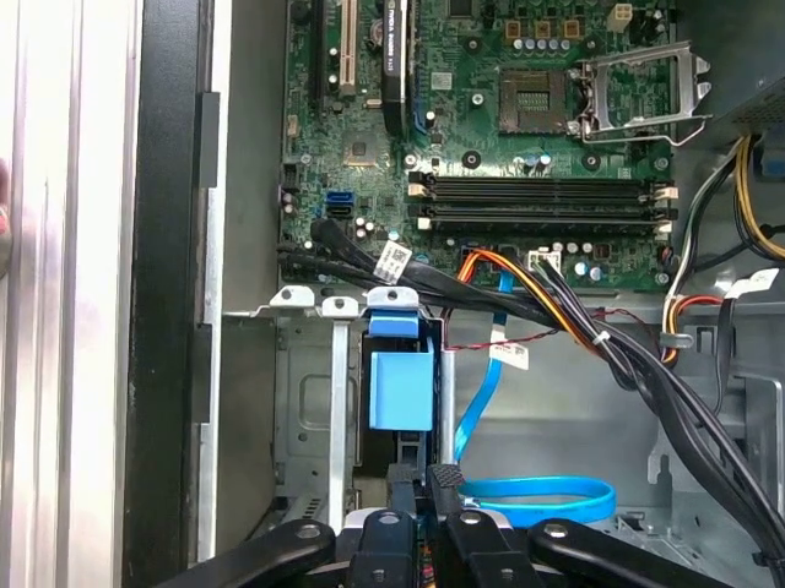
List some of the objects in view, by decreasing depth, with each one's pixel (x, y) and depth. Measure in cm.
- green motherboard: [491, 96]; 30.8 cm
- metal CPU socket bracket: [594, 76]; 29.9 cm
- black memory slot: [458, 197]; 29.7 cm
- black memory slot: [556, 214]; 29.5 cm
- black memory slot: [454, 222]; 27.7 cm
- yellow wire: [742, 183]; 27.6 cm
- yellow wire: [531, 284]; 25.2 cm
- black cable bundle: [725, 317]; 23.4 cm
- black cable bundle: [696, 434]; 20.2 cm
- blue plastic latch: [401, 384]; 16.3 cm
- blue plastic latch: [395, 324]; 16.0 cm

